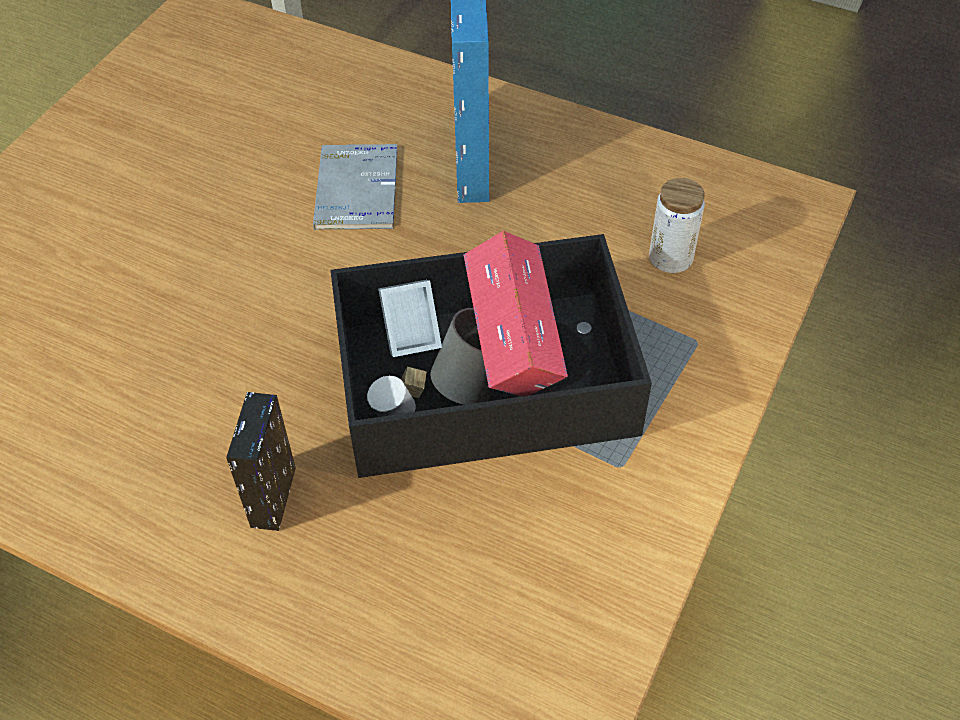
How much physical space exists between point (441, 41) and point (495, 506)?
1866mm

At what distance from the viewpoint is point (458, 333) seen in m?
1.544

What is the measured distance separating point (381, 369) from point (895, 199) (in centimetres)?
156.9

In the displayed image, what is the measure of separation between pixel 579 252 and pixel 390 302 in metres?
0.277

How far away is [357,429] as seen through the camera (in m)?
1.399

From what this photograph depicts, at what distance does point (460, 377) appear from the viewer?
1.494 meters

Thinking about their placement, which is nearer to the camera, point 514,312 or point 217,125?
point 514,312

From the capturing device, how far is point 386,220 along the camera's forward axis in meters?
1.753

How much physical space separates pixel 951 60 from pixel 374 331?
203.2 centimetres

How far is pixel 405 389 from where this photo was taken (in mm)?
1479

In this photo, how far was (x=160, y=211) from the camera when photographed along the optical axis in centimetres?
178.6

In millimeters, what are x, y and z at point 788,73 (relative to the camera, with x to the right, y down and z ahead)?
(789, -733, 2919)

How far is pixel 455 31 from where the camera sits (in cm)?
156.1

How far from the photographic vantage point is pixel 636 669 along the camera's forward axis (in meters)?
1.327

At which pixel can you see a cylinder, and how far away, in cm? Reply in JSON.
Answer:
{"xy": [390, 397], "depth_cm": 147.8}

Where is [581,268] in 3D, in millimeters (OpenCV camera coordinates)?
(144, -130, 1620)

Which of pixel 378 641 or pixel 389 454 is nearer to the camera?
pixel 378 641

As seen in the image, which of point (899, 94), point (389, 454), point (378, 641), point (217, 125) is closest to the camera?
point (378, 641)
